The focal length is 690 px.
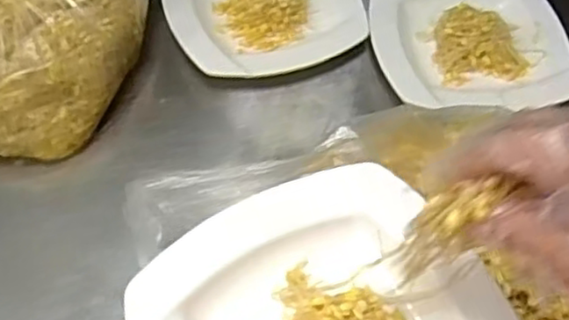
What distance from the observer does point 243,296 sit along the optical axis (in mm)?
412

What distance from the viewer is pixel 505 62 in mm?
687

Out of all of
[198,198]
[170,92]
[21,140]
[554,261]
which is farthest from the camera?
[170,92]

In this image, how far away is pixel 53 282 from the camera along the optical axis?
585mm

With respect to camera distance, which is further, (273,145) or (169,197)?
(273,145)

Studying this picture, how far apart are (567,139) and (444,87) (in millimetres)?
413

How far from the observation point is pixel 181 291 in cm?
40.3

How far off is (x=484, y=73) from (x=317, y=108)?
0.171 m

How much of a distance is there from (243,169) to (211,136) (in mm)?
133

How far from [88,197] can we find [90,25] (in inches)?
5.96

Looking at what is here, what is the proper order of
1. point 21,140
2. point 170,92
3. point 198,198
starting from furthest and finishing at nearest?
1. point 170,92
2. point 21,140
3. point 198,198

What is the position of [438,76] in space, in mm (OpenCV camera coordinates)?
(154, -84, 685)

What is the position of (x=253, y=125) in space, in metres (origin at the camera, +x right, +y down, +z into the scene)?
(-0.030, -0.033, 0.658)

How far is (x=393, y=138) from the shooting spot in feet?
1.807

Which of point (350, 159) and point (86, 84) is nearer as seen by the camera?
point (350, 159)

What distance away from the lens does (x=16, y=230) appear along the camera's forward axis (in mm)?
602

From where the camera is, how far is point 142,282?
401mm

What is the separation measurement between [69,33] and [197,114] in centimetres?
13.9

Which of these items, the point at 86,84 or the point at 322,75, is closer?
the point at 86,84

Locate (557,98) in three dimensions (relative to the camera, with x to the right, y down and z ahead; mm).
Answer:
(264, -59, 665)

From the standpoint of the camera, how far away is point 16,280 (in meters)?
0.583

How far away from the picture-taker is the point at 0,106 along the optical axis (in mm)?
581

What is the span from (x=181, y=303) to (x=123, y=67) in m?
0.312
